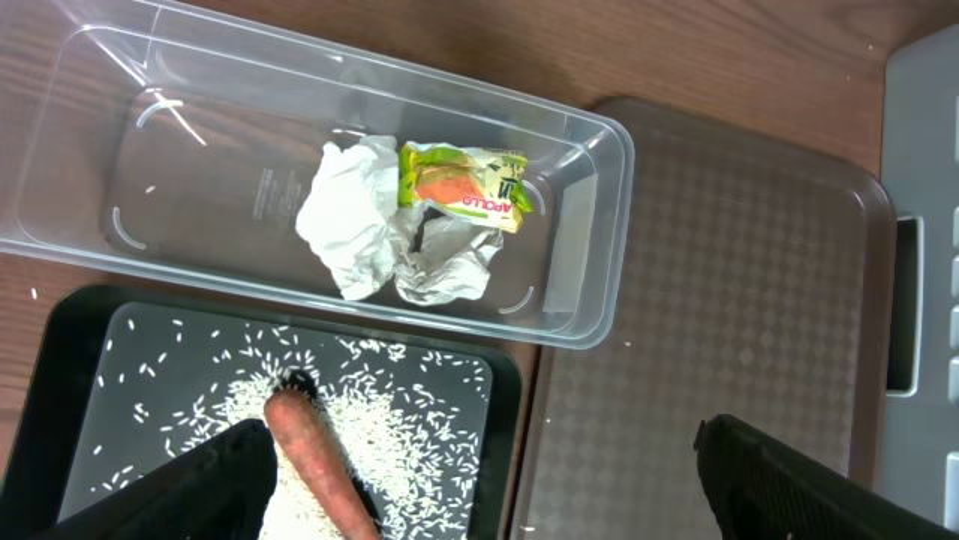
[INFO] nearest to gripper (the carrot near 301,434 | the dark brown serving tray near 746,338): carrot
[INFO] fingertips to the black tray near 65,374 along approach axis (mm): 156
[INFO] sideways move to the black tray near 65,374 (mm; positive means right): -246
